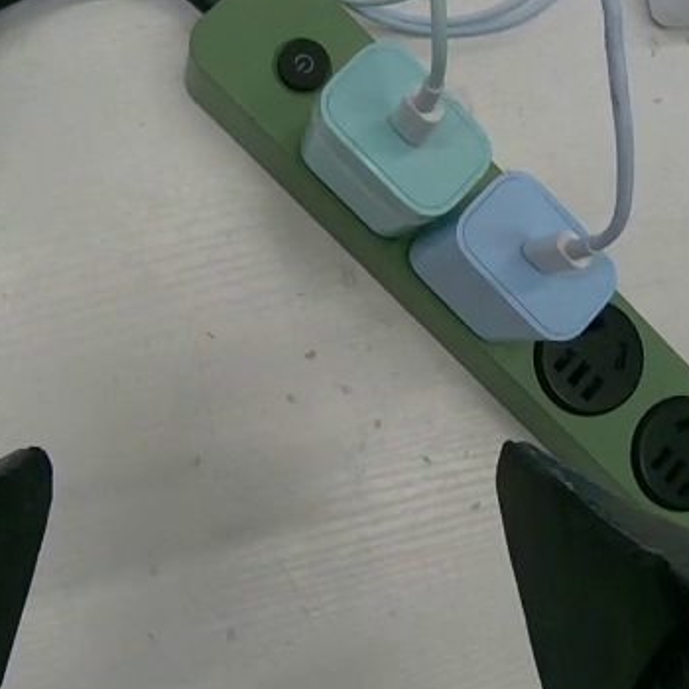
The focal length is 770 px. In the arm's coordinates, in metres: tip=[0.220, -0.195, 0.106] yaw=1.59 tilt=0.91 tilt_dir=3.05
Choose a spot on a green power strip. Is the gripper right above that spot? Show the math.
Green power strip: at (276, 4)
Spot straight below the gripper: (243, 426)
Error right in the image ≈ 0.006 m
Error up in the image ≈ 0.123 m
Image right, in the arm's axes = (cos(yaw), sin(yaw)) = (cos(1.59), sin(1.59)) = (-0.019, 1.000)
Image up, in the arm's axes = (-sin(yaw), cos(yaw)) = (-1.000, -0.019)
Move = error right · image right + error up · image up = 0.006 · (-0.019, 1.000) + 0.123 · (-1.000, -0.019) = (-0.123, 0.004) m
New position = tip + move = (0.220, -0.195) + (-0.123, 0.004) = (0.097, -0.191) m
Distance to move = √((-0.123)² + 0.004²) = 0.123 m
Lined up (within 0.02 m)? 0.123 ≥ 0.02, so no
